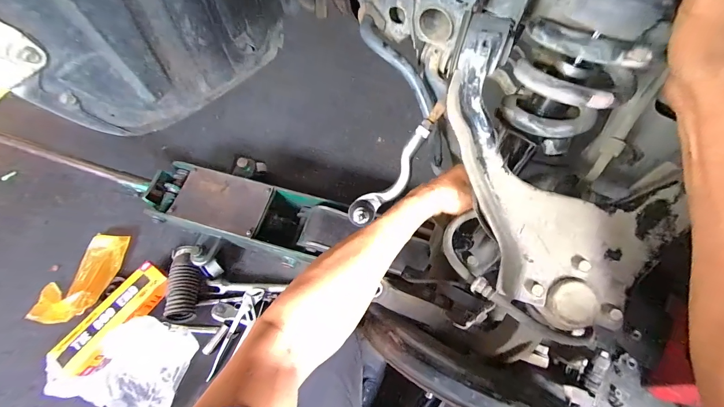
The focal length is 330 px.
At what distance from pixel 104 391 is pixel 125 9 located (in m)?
0.83

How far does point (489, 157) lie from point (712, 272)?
0.611 feet

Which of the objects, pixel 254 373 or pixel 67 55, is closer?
pixel 254 373

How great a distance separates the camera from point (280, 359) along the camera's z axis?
11.60 inches

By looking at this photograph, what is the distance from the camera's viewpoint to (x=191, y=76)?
1.440ft

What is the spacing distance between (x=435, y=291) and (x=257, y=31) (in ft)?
1.53

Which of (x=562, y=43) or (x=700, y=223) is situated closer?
(x=700, y=223)

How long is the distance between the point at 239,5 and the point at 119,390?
2.807 feet

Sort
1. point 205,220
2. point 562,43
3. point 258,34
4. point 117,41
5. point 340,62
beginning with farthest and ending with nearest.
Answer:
point 340,62, point 205,220, point 258,34, point 117,41, point 562,43

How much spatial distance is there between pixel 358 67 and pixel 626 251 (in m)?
0.96

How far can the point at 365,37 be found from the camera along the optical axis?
63.6 cm

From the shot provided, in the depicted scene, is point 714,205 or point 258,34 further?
point 258,34

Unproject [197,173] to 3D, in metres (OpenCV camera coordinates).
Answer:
(-0.423, -0.077, 0.849)

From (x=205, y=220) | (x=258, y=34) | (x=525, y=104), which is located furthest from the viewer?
(x=205, y=220)

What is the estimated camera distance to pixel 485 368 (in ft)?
1.27

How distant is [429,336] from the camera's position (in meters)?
0.41

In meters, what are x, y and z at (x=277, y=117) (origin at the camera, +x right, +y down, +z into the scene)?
(-0.301, -0.308, 1.174)

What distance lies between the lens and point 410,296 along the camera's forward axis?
16.41 inches

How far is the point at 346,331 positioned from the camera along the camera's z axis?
375 mm

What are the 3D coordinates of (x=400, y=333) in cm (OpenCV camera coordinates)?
(4.5, 15.0, 37.8)

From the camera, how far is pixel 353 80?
3.628 ft

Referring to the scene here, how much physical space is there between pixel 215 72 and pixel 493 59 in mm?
370

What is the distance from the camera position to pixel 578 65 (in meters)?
0.33
